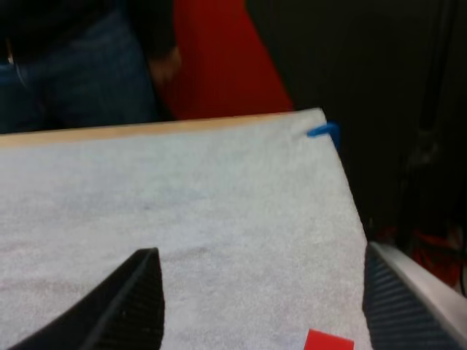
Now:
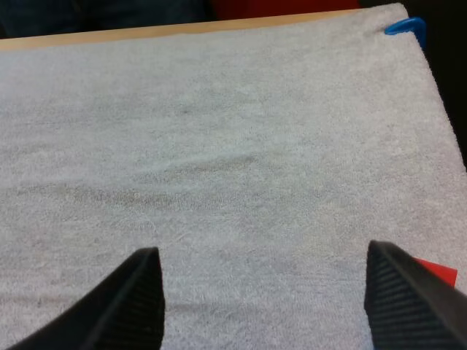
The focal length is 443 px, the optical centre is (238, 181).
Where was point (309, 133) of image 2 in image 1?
[250, 225]
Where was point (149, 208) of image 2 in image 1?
hidden
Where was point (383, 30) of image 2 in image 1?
[306, 134]
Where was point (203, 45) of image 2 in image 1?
[159, 146]
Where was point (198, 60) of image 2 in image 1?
[156, 160]
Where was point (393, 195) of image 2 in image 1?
[316, 277]
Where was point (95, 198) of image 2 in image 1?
[72, 291]
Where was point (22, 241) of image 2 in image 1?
[10, 334]
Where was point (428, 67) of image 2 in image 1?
[341, 166]
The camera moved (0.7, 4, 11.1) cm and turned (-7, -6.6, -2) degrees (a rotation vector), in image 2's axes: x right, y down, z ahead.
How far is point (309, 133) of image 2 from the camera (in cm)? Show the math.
Same point in image 1: (250, 225)
Lens distortion: small
Corrected for the turn = (250, 225) rotated by (7, 6.6, 2) degrees = (301, 172)
Shift in y = 172 - 133 = 39 px
Pixels from centre = 172 - 181 = -9 px
Depth = (focal length × move down - pixels from centre × move ahead) / shift = (443 × 4 - (-9) × 11.1) / 39 = (1772 - (-99.9)) / 39 = 1871.9 / 39 = 48.0 cm
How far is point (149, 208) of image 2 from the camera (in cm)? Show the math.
Same point in image 1: hidden, so can't triangulate
Estimated depth ≈ 43.5 cm
